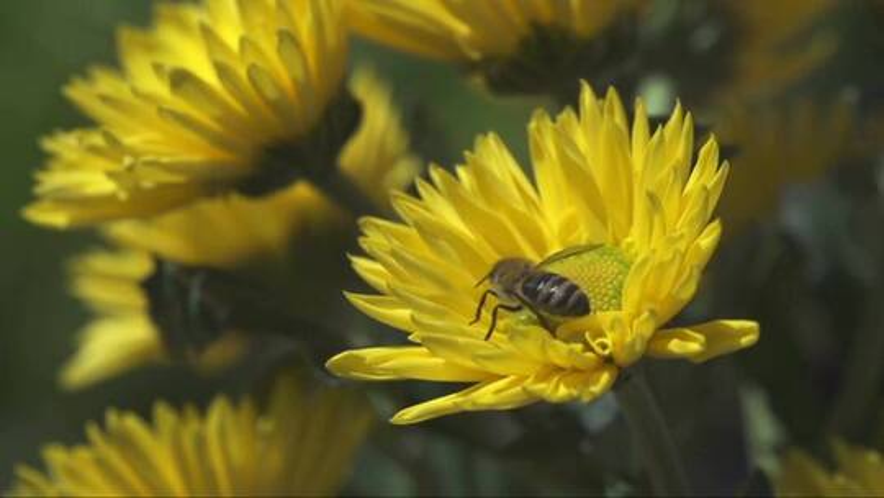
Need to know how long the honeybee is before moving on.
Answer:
13mm
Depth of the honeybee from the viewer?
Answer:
322mm
